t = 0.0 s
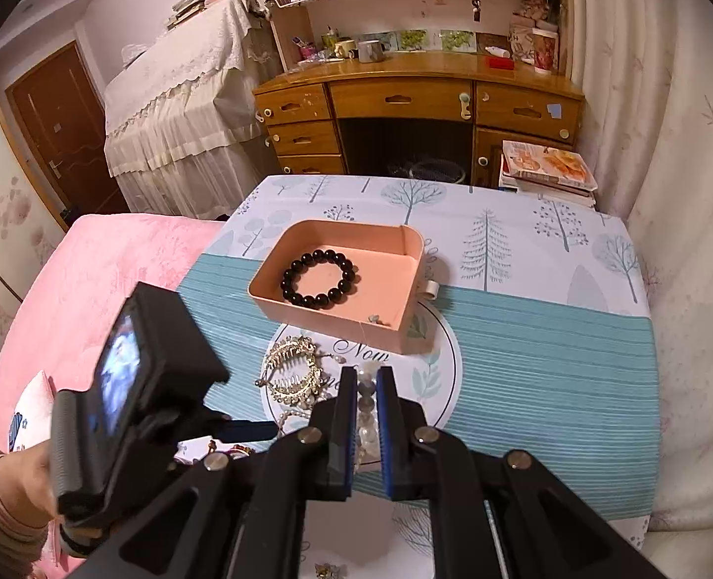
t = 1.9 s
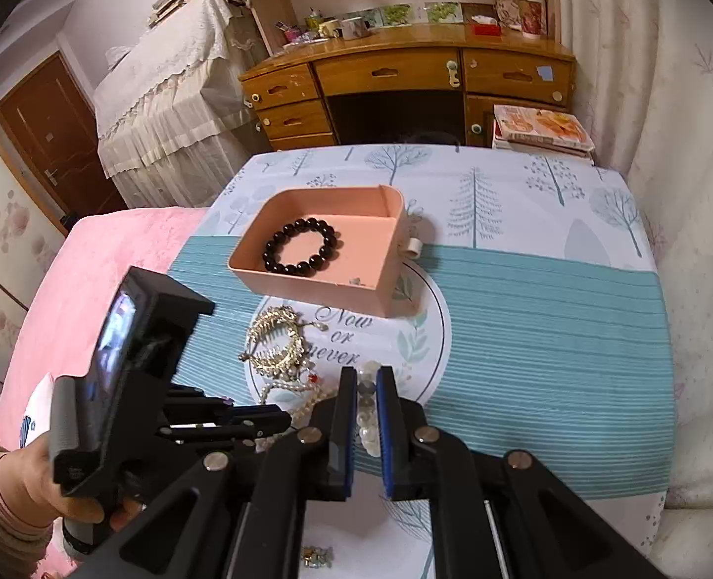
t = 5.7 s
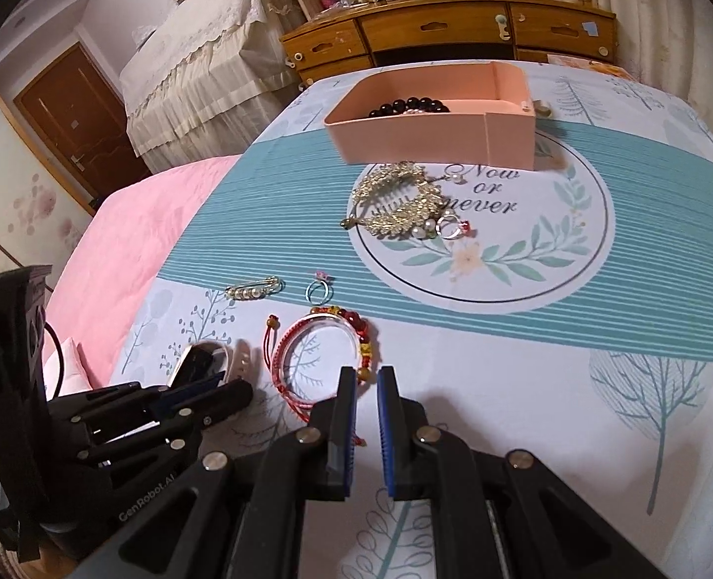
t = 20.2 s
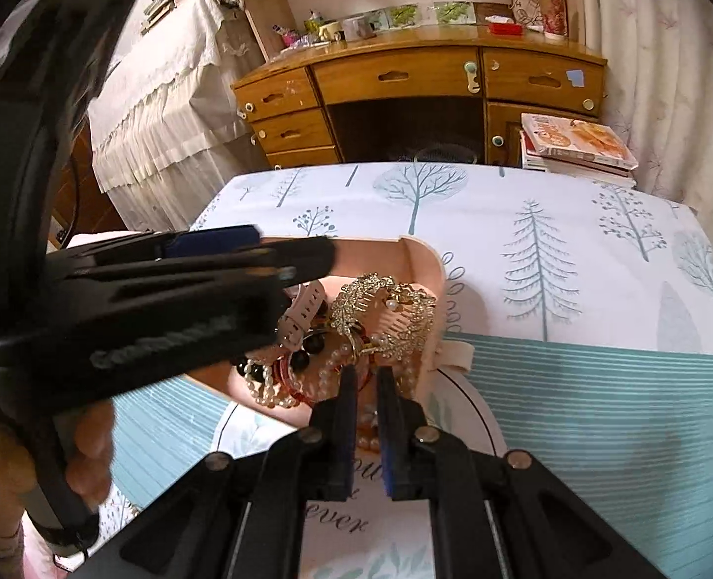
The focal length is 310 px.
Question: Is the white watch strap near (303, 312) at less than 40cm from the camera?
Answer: yes

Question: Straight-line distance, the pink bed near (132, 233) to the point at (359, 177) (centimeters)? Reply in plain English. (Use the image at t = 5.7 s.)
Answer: It comes to 88.7cm.

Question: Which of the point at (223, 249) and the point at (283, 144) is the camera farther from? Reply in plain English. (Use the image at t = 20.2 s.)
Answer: The more distant is the point at (283, 144).

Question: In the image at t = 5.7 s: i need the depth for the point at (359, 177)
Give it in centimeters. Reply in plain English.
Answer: The point at (359, 177) sits about 24.9cm away.

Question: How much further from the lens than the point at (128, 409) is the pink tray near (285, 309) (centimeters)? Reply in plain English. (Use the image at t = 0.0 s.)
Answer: Just about 22.4cm.

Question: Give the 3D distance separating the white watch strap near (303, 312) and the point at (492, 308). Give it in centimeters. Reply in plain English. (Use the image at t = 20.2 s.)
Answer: They're about 13.0cm apart.

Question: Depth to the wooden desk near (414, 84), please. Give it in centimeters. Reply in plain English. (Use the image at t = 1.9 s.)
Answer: Estimated at 79.3cm.

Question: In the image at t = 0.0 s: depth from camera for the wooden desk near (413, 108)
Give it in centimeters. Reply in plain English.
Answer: 85.0cm, roughly.

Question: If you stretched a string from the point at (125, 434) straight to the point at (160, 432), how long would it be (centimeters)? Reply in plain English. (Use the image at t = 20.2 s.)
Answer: Roughly 6.3cm in a straight line.

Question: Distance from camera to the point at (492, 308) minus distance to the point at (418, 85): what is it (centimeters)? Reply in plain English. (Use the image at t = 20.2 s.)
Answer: Estimated -48.9cm.

